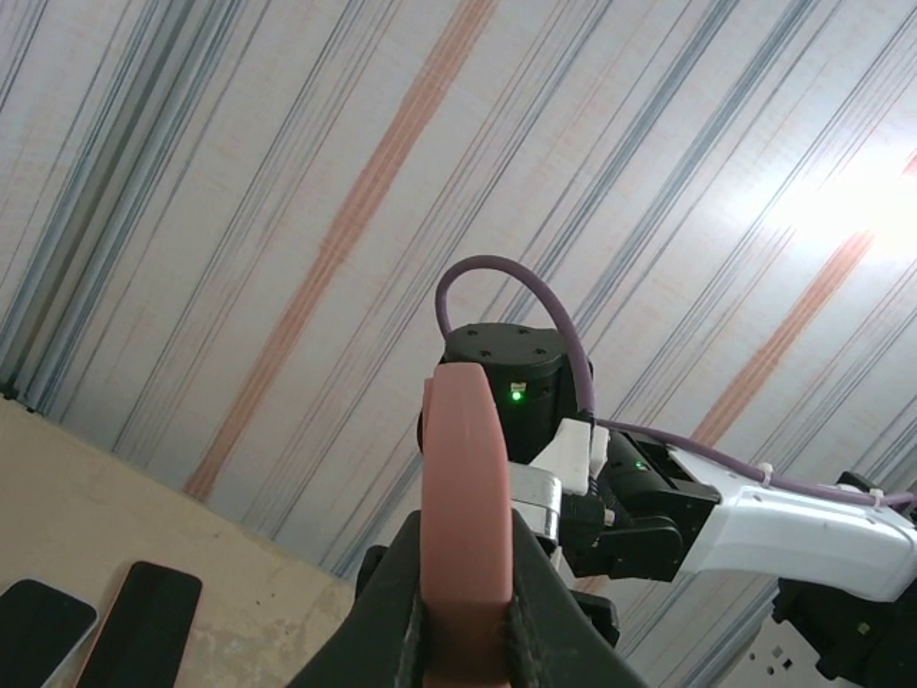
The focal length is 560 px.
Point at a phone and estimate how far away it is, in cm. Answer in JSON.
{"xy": [138, 648], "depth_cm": 47.0}
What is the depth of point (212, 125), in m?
0.63
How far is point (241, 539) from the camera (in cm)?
66.0
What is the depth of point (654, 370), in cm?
70.3
